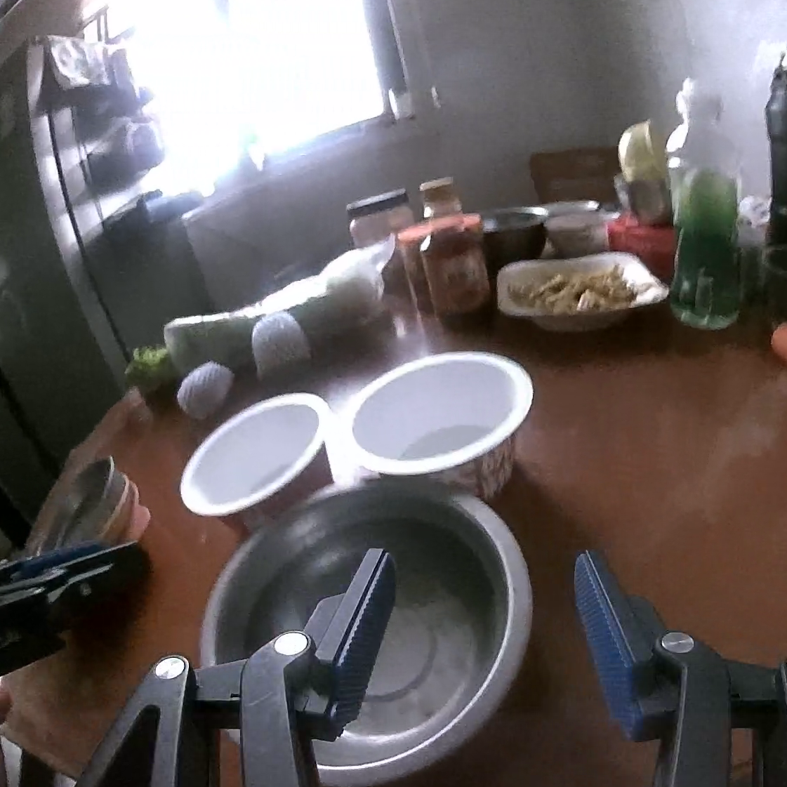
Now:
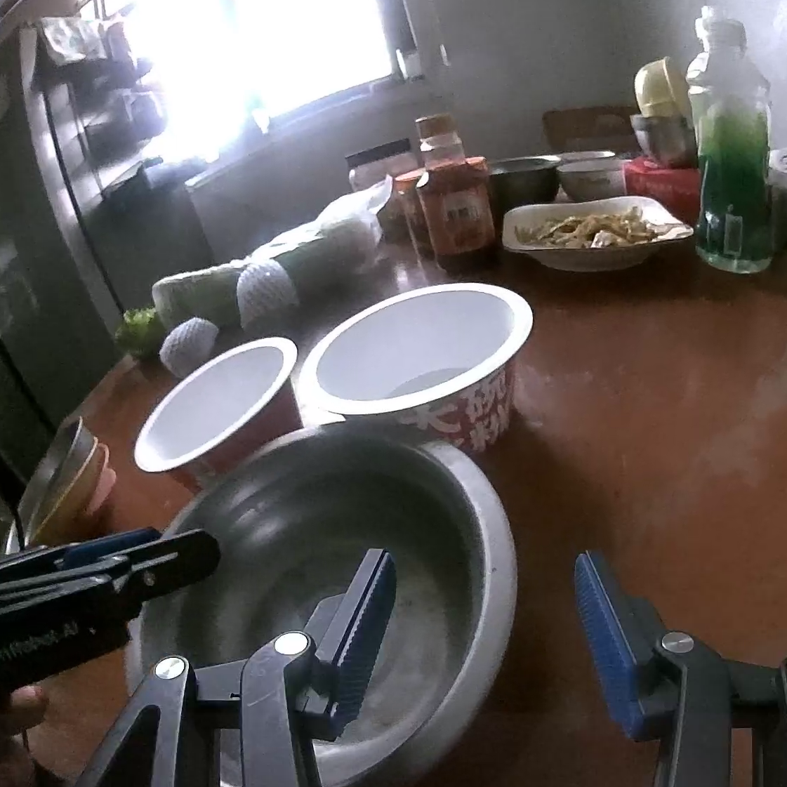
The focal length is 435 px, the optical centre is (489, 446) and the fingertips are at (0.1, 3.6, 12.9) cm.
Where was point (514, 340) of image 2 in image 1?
[519, 410]
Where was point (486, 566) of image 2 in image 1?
[509, 586]
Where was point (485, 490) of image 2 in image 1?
[502, 529]
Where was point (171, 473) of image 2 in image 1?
[222, 518]
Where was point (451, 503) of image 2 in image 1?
[474, 540]
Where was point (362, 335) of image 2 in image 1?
[387, 400]
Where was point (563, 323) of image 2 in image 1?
[552, 380]
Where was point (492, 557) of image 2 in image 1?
[512, 580]
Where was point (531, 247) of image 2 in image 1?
[524, 310]
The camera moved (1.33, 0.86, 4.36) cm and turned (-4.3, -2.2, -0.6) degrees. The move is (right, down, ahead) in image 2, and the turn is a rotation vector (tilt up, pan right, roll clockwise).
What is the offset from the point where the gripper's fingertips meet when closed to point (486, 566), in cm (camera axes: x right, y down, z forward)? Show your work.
Same point in image 1: (509, 586)
Lens distortion: small
With the camera's turn undone = (509, 586) rotated by (4.3, 2.2, 0.6) degrees = (524, 551)
Parallax in x = 524 - 486 = 38 px
Pixels from centre = 524 - 489 = 35 px
Depth = (focal length × move right - pixels from centre × move ahead) / parallax = (435 × 1.33 - 35 × 4.36) / 38 = (578.55 - 152.6) / 38 = 425.95 / 38 = 11.2 cm
Right of the camera = (x - centre x) × depth / focal length = (486 - 489) × 11.2 / 435 = -0.1 cm
Down from the camera = (y - centre y) × depth / focal length = (566 - 446) × 11.2 / 435 = 3.1 cm
Offset = (right, down, depth) - fingertips = (-0.1, 3.1, 11.2) - (0.1, 3.6, 12.9) = (-0.2, -0.5, -1.7) cm
Is that point where the fingertips would close? yes
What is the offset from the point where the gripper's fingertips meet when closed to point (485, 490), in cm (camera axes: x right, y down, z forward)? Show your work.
Same point in image 1: (502, 529)
Lens distortion: small
With the camera's turn undone = (502, 529) rotated by (4.3, 2.2, 0.6) degrees = (518, 496)
Parallax in x = 518 - 485 = 33 px
Pixels from centre = 518 - 489 = 29 px
Depth = (focal length × move right - pixels from centre × move ahead) / parallax = (435 × 1.33 - 29 × 4.36) / 33 = (578.55 - 126.44) / 33 = 452.11 / 33 = 13.7 cm
Right of the camera = (x - centre x) × depth / focal length = (485 - 489) × 13.7 / 435 = -0.1 cm
Down from the camera = (y - centre y) × depth / focal length = (490 - 446) × 13.7 / 435 = 1.4 cm
Offset = (right, down, depth) - fingertips = (-0.1, 1.4, 13.7) - (0.1, 3.6, 12.9) = (-0.2, -2.2, 0.8) cm
Is that point where the fingertips would close? no
